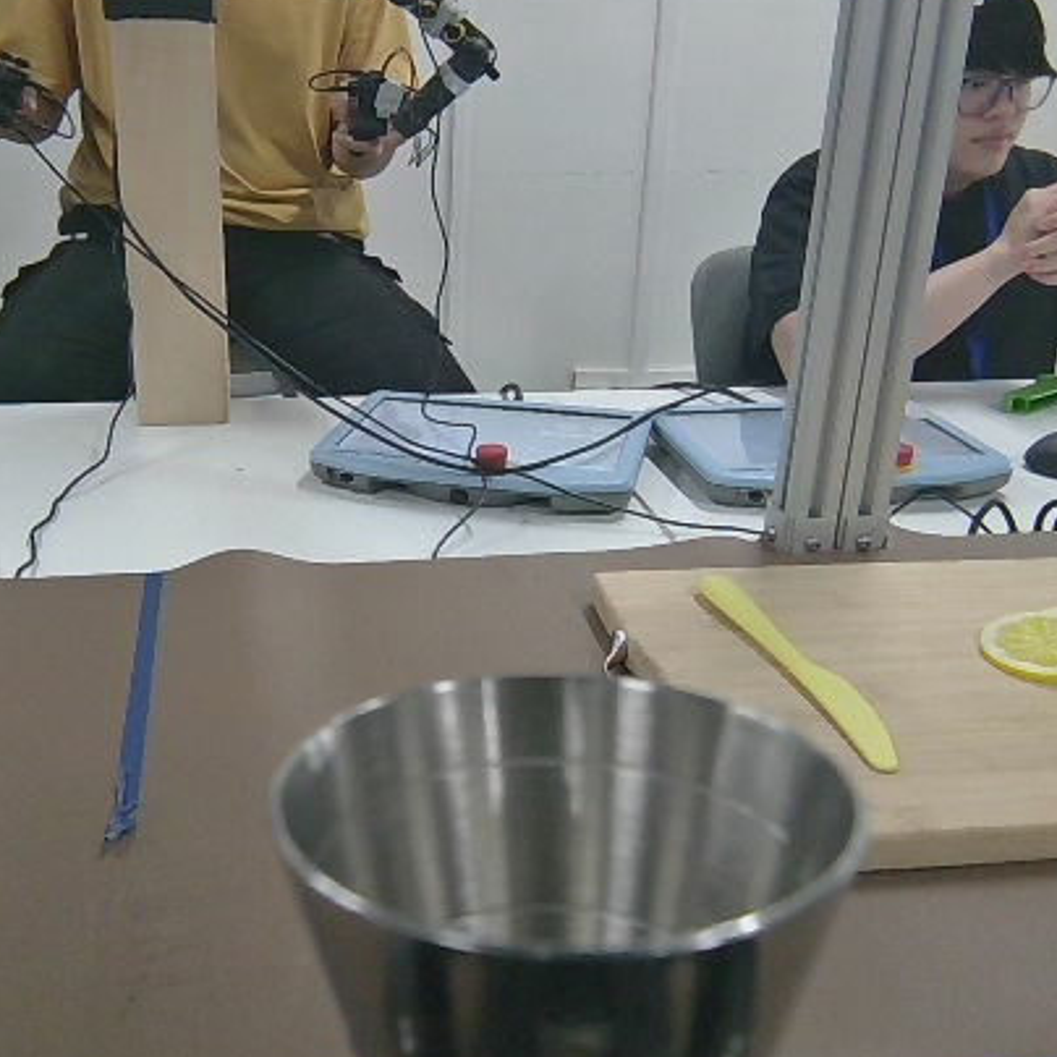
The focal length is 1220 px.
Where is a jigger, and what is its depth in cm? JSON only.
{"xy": [571, 885], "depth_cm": 18.8}
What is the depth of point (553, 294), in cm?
265.4
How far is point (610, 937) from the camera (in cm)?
18.4
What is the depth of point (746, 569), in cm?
66.8
